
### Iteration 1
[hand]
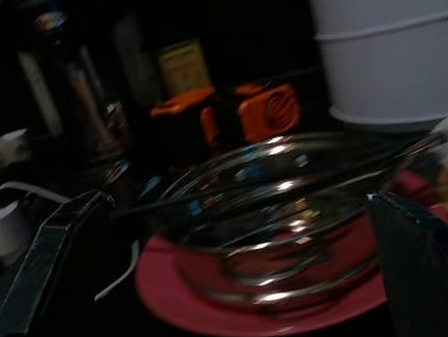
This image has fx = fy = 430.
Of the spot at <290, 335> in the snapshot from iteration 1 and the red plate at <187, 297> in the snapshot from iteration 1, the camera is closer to the spot at <290, 335> in the snapshot from iteration 1.
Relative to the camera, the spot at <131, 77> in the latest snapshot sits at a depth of 56.8 cm.

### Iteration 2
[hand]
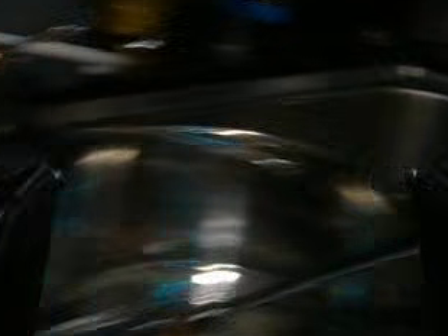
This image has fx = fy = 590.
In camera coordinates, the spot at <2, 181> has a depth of 9.4 cm.
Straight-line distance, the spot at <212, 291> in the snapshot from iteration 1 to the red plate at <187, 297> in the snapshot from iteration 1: 2.5 cm.
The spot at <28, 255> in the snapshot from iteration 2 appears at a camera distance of 8.9 cm.

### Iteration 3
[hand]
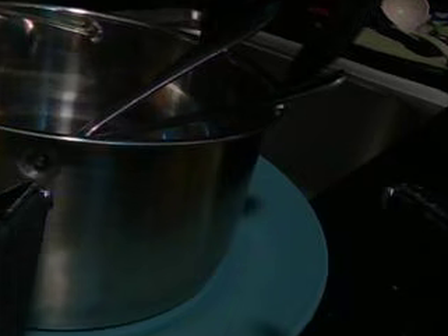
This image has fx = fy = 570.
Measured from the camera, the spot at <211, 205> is 17.9 cm away.
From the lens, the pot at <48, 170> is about 14.1 cm away.
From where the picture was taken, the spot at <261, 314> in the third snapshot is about 19.6 cm away.
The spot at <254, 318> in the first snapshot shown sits 24.3 cm from the camera.
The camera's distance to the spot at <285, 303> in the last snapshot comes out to 20.3 cm.
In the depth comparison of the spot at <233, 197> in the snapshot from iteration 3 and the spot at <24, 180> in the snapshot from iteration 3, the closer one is the spot at <24, 180> in the snapshot from iteration 3.
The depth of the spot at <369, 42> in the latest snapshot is 74.8 cm.
